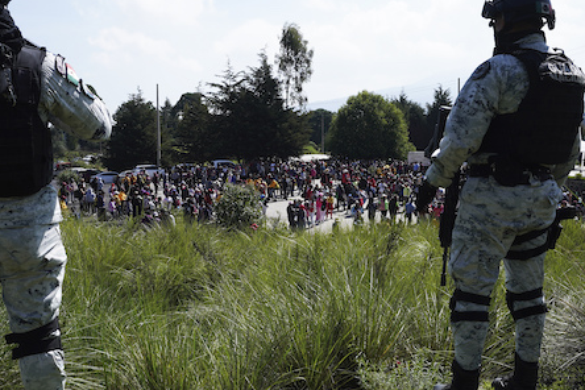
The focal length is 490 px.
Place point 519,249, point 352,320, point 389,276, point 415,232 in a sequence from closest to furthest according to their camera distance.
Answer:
point 519,249 < point 352,320 < point 389,276 < point 415,232

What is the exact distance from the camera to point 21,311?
5.55ft

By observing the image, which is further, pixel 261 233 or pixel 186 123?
pixel 186 123

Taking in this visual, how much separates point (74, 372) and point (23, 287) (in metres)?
1.12

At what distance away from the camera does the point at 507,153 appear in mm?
2202

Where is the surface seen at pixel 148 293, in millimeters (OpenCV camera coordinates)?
(-1290, 877, 4238)

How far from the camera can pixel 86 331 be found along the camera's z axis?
2.99 meters

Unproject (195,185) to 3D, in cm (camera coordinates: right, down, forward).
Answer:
(-542, -54, 2682)

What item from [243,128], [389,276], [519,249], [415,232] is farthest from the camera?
[243,128]

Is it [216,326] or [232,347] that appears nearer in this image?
[232,347]

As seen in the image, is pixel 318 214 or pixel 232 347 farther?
pixel 318 214

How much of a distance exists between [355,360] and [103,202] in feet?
59.1

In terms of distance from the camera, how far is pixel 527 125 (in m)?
2.18

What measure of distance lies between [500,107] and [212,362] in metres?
1.78

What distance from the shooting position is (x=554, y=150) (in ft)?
7.24

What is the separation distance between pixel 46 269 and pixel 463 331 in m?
1.72

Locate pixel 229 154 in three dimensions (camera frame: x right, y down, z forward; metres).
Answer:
(-5.37, -3.38, 41.21)

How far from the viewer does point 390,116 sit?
52998 millimetres

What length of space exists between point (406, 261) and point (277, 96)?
39198 millimetres

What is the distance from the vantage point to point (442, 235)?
8.14 feet

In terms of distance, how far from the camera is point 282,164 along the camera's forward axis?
4049 centimetres

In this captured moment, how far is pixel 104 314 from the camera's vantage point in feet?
10.7

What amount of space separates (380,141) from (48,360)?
51.5m
